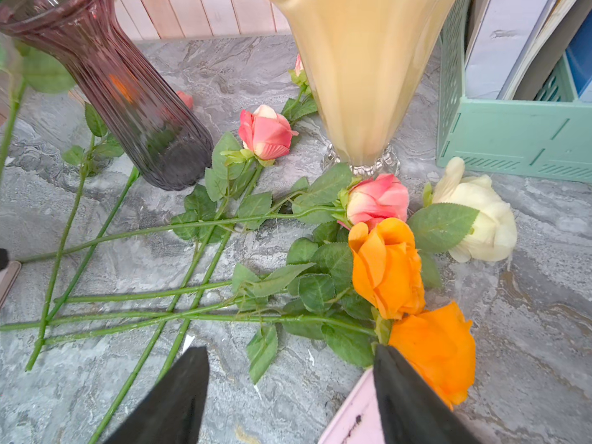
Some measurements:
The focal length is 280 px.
For the gripper to line up with the pink case @ (352, 436), what vertical move in the gripper's own frame is needed?
(a) up by 14.4 cm (b) down by 14.4 cm
-> (b)
Left or right: which way must the jaws travel to line up with the pink case @ (352, 436)?
(a) left (b) right
-> (b)
How far forward until the jaws are level with the orange rose @ (388, 283)?
(a) 36.7 cm (b) 10.3 cm (c) 19.5 cm
-> (b)
Is the orange rose @ (388, 283) further left than the gripper is?
(a) No (b) Yes
-> (a)
how much distance between gripper fingers and the pale yellow vase @ (366, 6)
(a) 7.8 cm (b) 15.7 cm (c) 3.8 cm
-> (b)
In this picture, how far from the camera is the pink case @ (352, 436)?
(a) 32.5 cm (b) 20.1 cm
-> (b)
